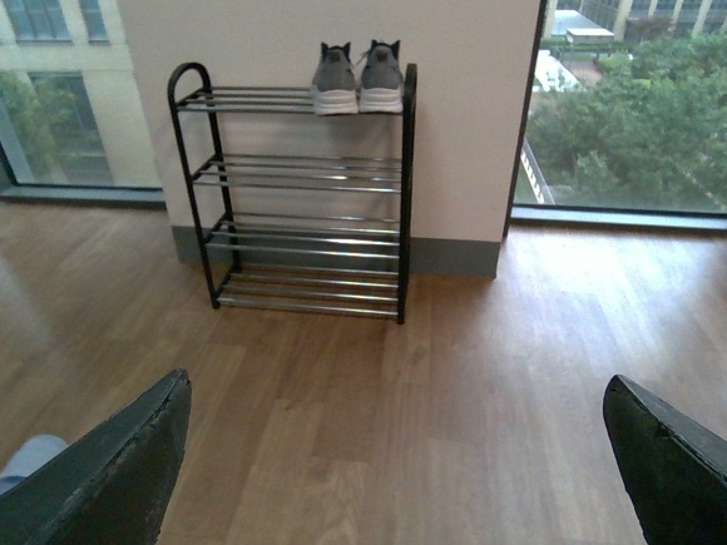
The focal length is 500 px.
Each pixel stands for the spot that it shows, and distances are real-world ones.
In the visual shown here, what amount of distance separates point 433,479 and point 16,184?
1918 mm

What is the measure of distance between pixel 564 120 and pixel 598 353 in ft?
2.595

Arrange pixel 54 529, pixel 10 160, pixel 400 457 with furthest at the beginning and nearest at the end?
pixel 10 160
pixel 400 457
pixel 54 529

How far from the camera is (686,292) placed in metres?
1.284

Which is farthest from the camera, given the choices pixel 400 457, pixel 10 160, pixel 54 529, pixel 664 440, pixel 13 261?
pixel 10 160

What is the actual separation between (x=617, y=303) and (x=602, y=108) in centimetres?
63.1

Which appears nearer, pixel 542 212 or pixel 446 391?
pixel 446 391

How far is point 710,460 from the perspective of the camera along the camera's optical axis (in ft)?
0.243

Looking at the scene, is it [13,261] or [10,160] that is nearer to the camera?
[13,261]

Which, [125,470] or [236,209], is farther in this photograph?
[236,209]

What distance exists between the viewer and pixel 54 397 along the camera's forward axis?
987mm

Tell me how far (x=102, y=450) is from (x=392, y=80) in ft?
3.128

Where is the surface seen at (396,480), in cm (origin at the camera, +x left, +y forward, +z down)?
(-5.5, 82.7, 34.6)

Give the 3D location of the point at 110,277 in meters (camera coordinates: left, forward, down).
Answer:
(0.706, 1.379, 0.014)

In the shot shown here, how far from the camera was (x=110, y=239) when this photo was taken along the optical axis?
5.161 feet

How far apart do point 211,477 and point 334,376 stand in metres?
0.312

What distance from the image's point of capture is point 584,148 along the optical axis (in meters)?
1.569

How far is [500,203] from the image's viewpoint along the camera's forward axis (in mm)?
1234

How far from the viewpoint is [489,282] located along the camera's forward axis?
1.337 meters

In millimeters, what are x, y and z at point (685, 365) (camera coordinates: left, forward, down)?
(-680, 1054, 196)

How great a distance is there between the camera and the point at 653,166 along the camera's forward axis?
5.135 ft

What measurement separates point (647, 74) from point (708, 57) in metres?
0.154

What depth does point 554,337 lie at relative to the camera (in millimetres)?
1136
